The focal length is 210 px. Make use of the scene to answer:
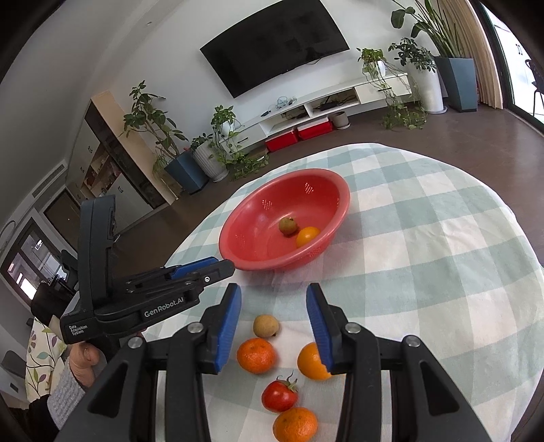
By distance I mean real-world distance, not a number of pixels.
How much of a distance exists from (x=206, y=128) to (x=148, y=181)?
137.0 centimetres

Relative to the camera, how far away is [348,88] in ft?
4.553

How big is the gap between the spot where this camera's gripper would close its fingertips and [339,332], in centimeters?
5.9

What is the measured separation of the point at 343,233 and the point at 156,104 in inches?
115.66

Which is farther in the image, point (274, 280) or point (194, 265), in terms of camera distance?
point (274, 280)

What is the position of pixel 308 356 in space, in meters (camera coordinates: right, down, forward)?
(0.030, 0.101, 0.154)

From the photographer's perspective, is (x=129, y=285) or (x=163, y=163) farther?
(x=163, y=163)

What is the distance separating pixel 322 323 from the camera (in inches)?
3.36

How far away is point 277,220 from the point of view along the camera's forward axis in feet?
1.192

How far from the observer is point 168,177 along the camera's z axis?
279.0 cm

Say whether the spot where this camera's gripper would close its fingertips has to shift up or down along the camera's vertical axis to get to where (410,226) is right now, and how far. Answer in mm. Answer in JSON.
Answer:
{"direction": "up", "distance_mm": 49}

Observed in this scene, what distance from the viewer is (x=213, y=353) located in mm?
68

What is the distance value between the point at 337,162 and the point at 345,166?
35mm

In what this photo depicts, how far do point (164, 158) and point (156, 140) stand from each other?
0.340 metres

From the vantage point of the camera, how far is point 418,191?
24.8 cm

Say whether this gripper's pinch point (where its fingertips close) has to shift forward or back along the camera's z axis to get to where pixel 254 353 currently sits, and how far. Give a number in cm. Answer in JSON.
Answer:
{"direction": "forward", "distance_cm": 4.9}

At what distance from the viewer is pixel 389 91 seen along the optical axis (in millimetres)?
1249

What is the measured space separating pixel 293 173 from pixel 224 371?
313mm

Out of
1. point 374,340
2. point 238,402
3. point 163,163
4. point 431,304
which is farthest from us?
point 163,163

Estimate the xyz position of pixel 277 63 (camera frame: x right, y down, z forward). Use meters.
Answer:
(0.051, -1.719, 1.540)

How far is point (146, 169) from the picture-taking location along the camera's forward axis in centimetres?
261.4

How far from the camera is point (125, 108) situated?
204.1 cm

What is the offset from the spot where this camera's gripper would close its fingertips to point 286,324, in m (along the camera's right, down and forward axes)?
(0.014, 0.062, 0.089)

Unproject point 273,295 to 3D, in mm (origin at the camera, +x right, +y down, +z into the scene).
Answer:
(1, 75, 256)

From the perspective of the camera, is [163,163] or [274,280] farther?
[163,163]

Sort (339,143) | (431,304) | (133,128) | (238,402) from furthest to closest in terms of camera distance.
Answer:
1. (133,128)
2. (339,143)
3. (238,402)
4. (431,304)
